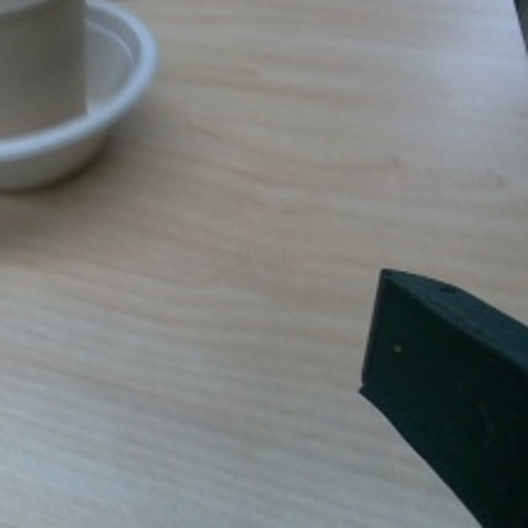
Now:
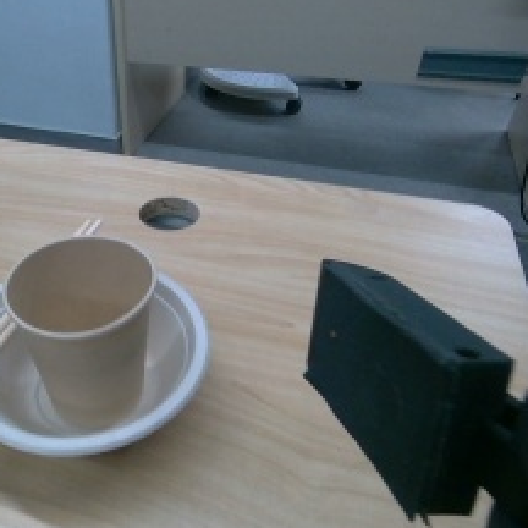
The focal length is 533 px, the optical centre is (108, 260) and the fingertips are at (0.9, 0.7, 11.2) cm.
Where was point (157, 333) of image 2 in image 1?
[100, 64]
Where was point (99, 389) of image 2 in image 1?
[26, 105]
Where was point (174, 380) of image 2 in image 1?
[116, 91]
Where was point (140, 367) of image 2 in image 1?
[79, 101]
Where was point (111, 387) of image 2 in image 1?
[39, 102]
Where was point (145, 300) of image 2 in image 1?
out of view
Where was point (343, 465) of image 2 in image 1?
[307, 188]
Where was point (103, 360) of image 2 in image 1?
[27, 57]
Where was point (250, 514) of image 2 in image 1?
[205, 237]
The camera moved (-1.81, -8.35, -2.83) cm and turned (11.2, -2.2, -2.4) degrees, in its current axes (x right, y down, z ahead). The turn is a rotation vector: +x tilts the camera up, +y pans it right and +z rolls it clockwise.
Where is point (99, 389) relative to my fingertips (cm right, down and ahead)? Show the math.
In image 1: (26, 105)
Lens distortion: small
Corrected for the turn = (26, 105) rotated by (-11.2, 2.2, 2.4) degrees = (54, 211)
Shift in y = 211 - 389 = -178 px
Pixels from centre = 211 - 260 = -49 px
Depth = (focal length × move down - pixels from centre × move ahead) / shift = (533 × (-8.35) - (-49) × (-2.83)) / (-178) = (-4450.55 - 138.67) / (-178) = -4589.22 / (-178) = 25.8 cm
Right of the camera = (x - centre x) × depth / focal length = (99 - 108) × 25.8 / 533 = -0.4 cm
Down from the camera = (y - centre y) × depth / focal length = (389 - 260) × 25.8 / 533 = 6.2 cm
From the fingertips = (right, down, depth) - fingertips = (-0.4, 6.2, 25.8) - (0.9, 0.7, 11.2) = (-1.3, 5.5, 14.6) cm
If I closed now, would that point be between the fingertips? no
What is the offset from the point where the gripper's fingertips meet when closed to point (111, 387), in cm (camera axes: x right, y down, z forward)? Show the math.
In image 1: (39, 102)
Lens distortion: small
Corrected for the turn = (39, 102) rotated by (-11.2, 2.2, 2.4) degrees = (66, 209)
Shift in y = 209 - 387 = -178 px
Pixels from centre = 209 - 260 = -51 px
Depth = (focal length × move down - pixels from centre × move ahead) / shift = (533 × (-8.35) - (-51) × (-2.83)) / (-178) = (-4450.55 - 144.33) / (-178) = -4594.88 / (-178) = 25.8 cm
Right of the camera = (x - centre x) × depth / focal length = (111 - 108) × 25.8 / 533 = 0.1 cm
Down from the camera = (y - centre y) × depth / focal length = (387 - 260) × 25.8 / 533 = 6.1 cm
From the fingertips = (right, down, depth) - fingertips = (0.1, 6.1, 25.8) - (0.9, 0.7, 11.2) = (-0.8, 5.4, 14.6) cm
If I closed now, would that point be between the fingertips? no
